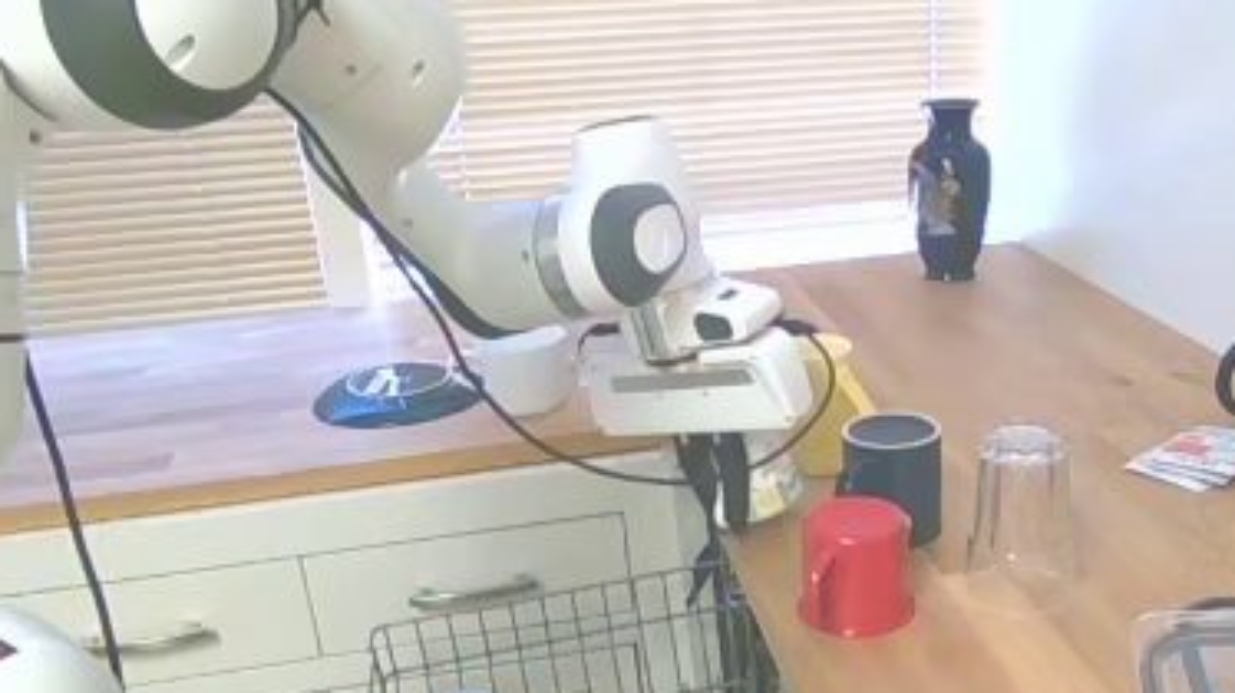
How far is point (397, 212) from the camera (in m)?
0.855
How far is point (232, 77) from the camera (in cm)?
55.5
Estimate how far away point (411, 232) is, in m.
0.874
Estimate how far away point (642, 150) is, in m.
0.948
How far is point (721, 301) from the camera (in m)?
0.988
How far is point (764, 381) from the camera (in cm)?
99.6
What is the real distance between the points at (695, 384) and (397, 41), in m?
0.404
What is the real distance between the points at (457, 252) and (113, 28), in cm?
40.6
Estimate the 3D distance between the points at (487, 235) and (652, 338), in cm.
15.2
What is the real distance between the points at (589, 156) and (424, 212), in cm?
12.9
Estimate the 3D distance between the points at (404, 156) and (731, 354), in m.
0.319
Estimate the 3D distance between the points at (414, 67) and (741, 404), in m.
0.397
